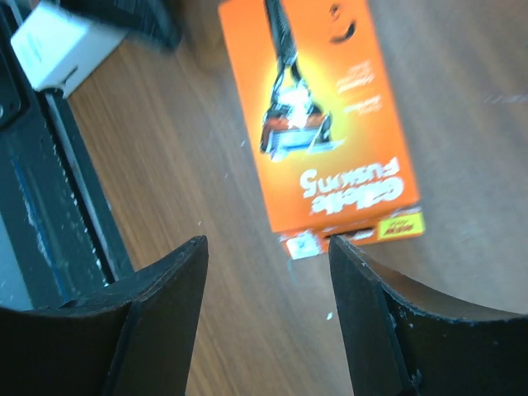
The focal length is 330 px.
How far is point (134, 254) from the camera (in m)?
0.311
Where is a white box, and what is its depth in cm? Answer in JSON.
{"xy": [59, 45], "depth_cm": 28.4}
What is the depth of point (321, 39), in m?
0.215
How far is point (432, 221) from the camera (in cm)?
21.8
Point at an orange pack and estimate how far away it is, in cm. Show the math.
Pixel: (336, 175)
Edges: (249, 136), (394, 100)
Span in pixels = √((394 - 249)² + (136 - 100)²) = 149 px
True span ≈ 10.0 cm
Distance from the camera = focal length · true span / span in pixels = 330 · 10.0 / 149 = 22.1 cm
